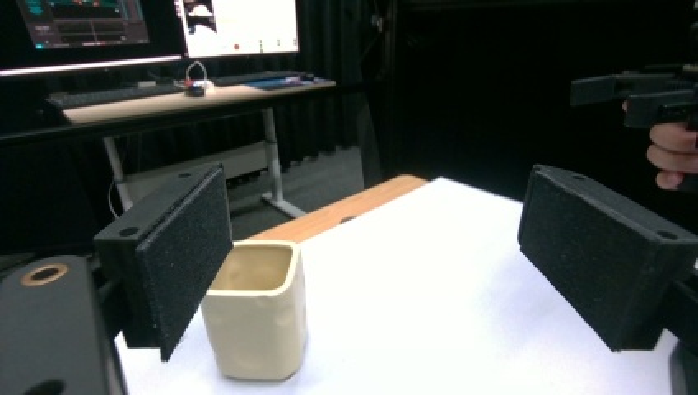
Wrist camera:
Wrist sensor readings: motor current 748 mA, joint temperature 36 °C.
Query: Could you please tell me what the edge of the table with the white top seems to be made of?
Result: It seems to be made of light brown wood.
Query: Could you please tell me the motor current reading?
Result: 748 mA
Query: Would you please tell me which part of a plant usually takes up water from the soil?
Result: The roots
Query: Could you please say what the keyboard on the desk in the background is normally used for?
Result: Typing on a computer
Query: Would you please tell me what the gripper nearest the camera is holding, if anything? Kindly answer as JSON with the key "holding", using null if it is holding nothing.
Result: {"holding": null}
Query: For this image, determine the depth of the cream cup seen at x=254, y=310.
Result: 288 mm
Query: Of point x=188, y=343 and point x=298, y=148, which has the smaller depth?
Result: point x=188, y=343
